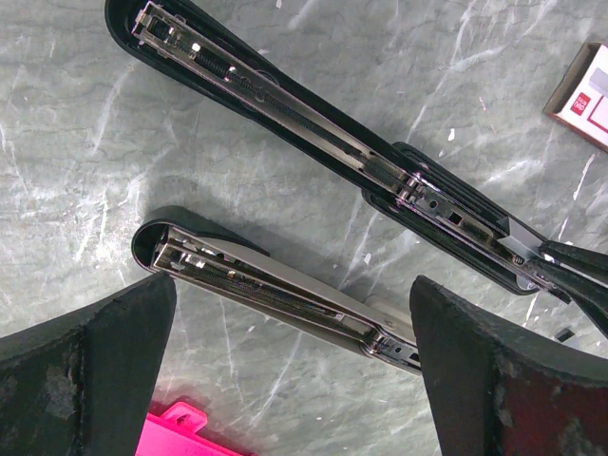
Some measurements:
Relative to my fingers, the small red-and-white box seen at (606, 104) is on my right.
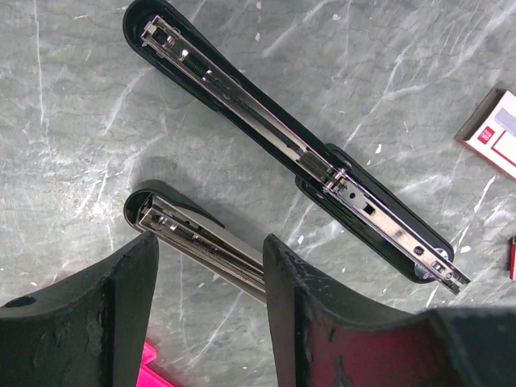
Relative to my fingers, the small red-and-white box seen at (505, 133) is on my right.
